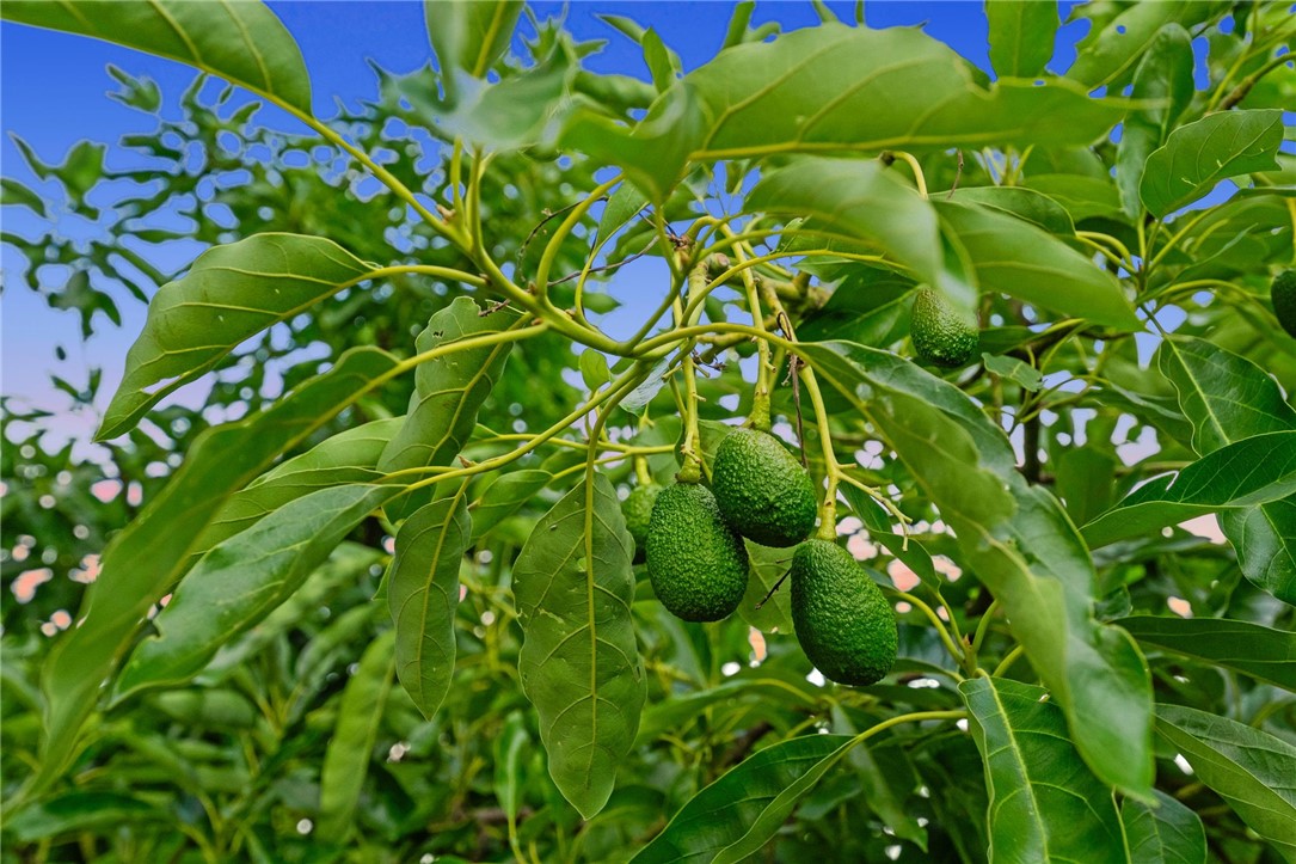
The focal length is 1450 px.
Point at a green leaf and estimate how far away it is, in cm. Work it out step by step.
Pixel: (834, 105)
Opposite edges: (569, 121), (1117, 105)
Size in pixels = √((1117 - 569)² + (121 - 105)²) = 548 px
Physical size ≈ 24.1 cm
Distance = focal length · physical size / size in pixels = 1450 · 24.1 / 548 = 63.8 cm
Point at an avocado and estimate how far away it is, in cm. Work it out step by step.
Pixel: (841, 616)
Opposite edges: (806, 541), (872, 682)
Size in pixels = √((872 - 806)² + (682 - 541)²) = 156 px
Physical size ≈ 8.9 cm
Distance = focal length · physical size / size in pixels = 1450 · 8.9 / 156 = 82.7 cm
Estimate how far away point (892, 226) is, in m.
0.60
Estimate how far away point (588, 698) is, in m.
0.91
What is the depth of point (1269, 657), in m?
0.88
